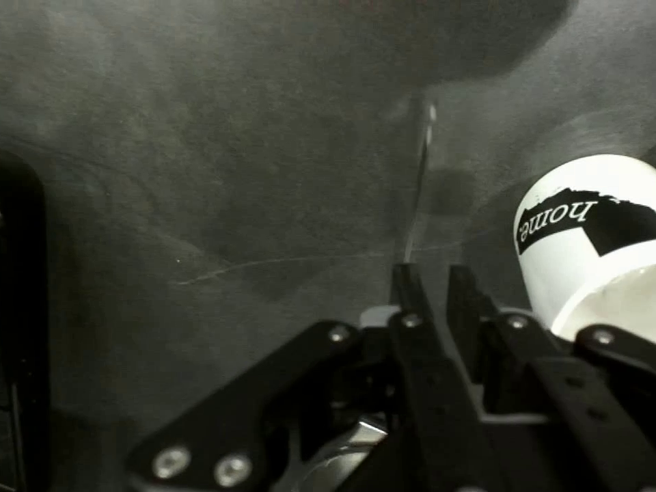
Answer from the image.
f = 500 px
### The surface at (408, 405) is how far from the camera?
Somewhere near 9.0cm.

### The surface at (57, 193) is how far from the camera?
Somewhere near 34.1cm.

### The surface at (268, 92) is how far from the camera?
Somewhere near 27.9cm.

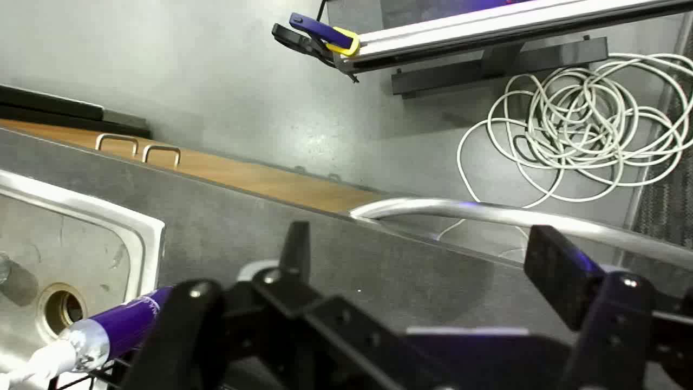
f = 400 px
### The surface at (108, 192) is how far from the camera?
Somewhere near 53.1cm.

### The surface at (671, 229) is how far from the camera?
Somewhere near 107.1cm.

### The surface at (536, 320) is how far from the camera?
Somewhere near 40.2cm.

